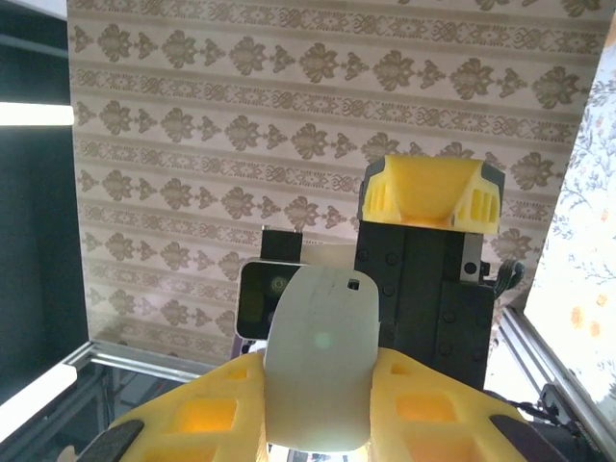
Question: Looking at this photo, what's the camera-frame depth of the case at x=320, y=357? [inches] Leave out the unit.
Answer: 3.3

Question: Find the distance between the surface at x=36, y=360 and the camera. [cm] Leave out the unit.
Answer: 298.5

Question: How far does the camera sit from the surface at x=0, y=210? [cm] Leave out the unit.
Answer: 247.5

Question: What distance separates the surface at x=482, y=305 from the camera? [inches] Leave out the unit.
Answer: 6.8

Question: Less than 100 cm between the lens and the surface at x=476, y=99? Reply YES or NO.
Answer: YES

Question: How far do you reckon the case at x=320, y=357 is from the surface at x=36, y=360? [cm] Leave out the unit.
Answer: 378.5

